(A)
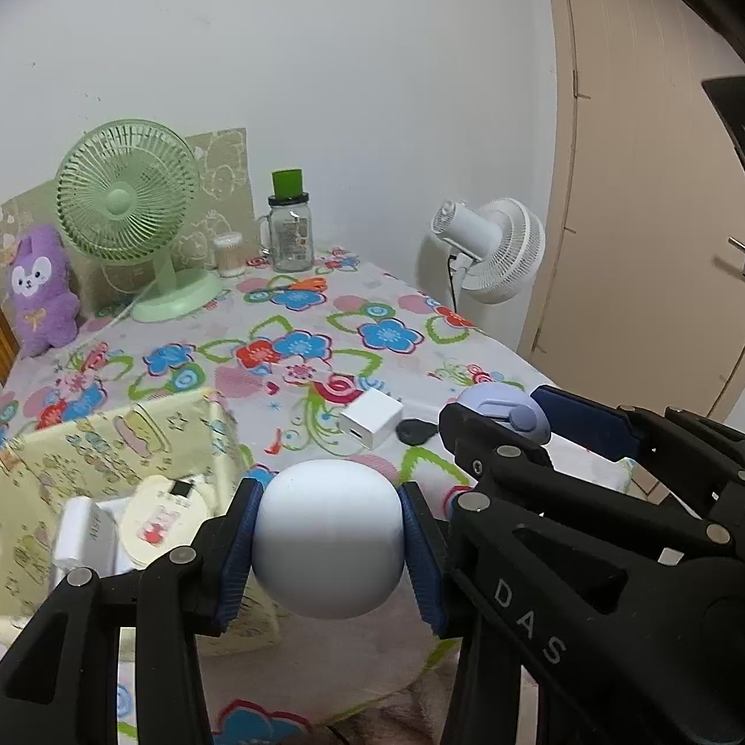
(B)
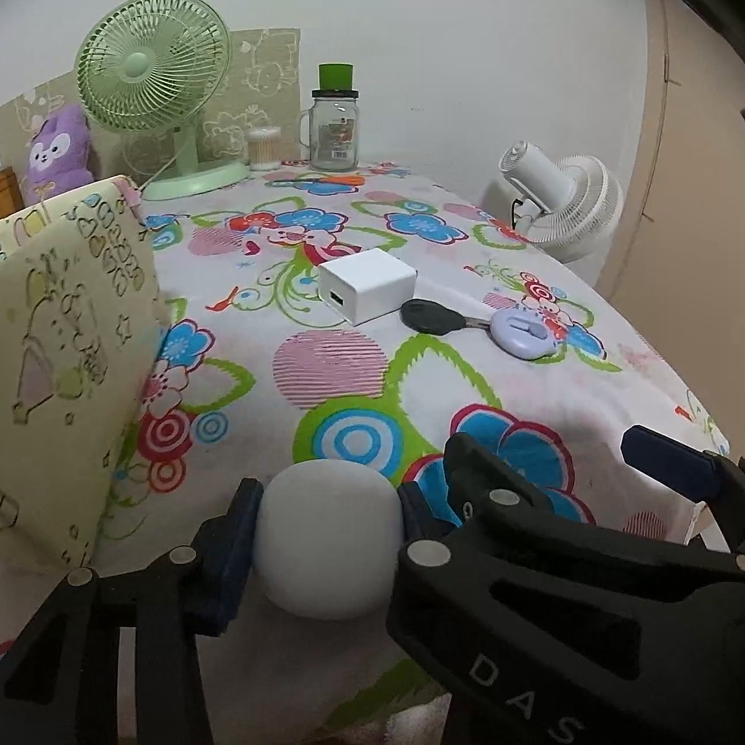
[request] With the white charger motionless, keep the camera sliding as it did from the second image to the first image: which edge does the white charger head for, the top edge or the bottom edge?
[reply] The bottom edge
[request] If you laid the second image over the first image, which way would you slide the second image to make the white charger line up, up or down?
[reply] Down
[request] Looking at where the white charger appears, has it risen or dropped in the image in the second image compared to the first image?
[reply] Risen
